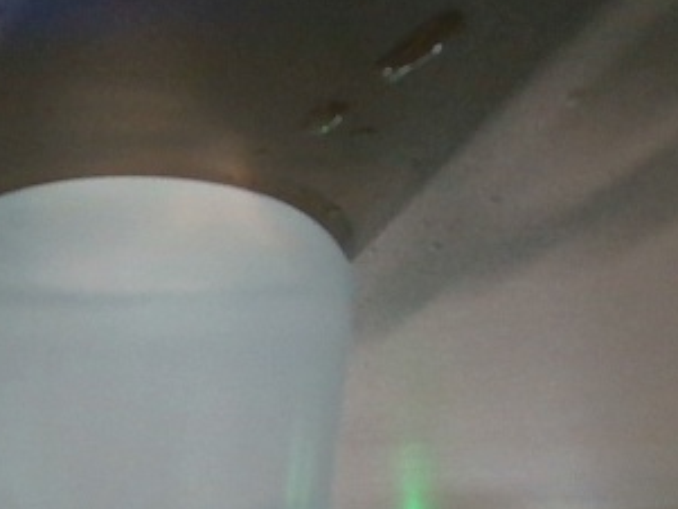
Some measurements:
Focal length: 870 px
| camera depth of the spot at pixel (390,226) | 5 inches |
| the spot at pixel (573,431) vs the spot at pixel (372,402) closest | the spot at pixel (372,402) |
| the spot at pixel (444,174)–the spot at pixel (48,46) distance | 2 inches |
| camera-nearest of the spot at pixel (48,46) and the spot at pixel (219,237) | the spot at pixel (48,46) |
